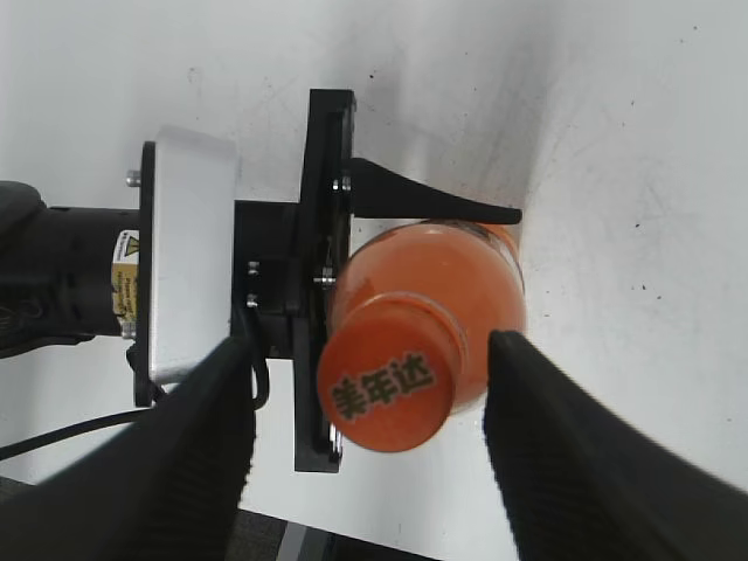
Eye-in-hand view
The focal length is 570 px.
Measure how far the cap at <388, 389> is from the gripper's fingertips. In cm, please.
1.1 cm
